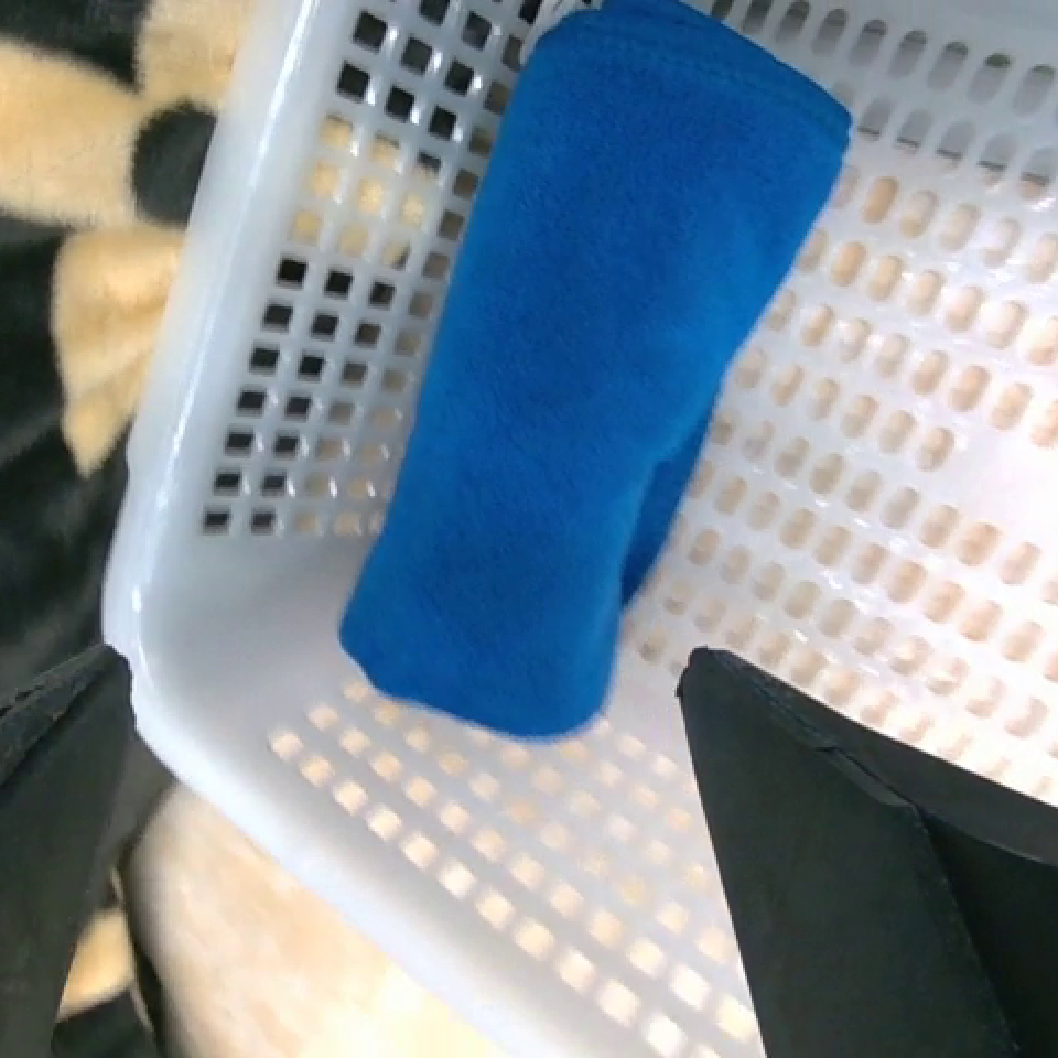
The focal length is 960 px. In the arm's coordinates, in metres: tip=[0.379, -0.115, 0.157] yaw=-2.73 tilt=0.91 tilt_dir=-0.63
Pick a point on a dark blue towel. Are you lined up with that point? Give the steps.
Dark blue towel: pixel (668, 153)
Where the gripper would land if lowered straight down: (611, 593)
Error right in the picture ≈ 0.014 m
Error up in the picture ≈ 0.092 m
Picture right, in the arm's axes = (cos(yaw), sin(yaw)) = (cos(-2.73), sin(-2.73)) = (-0.916, -0.400)
Picture up, in the arm's axes = (-sin(yaw), cos(yaw)) = (0.400, -0.916)
Move = error right · picture right + error up · picture up = 0.014 · (-0.916, -0.400) + 0.092 · (0.400, -0.916) = (0.024, -0.090) m
Target = tip + move = (0.379, -0.115) + (0.024, -0.090) = (0.403, -0.205) m
Length of the move = √(0.024² + (-0.090)²) = 0.093 m
Lined up (within 0.02 m)? 0.093 ≥ 0.02, so no
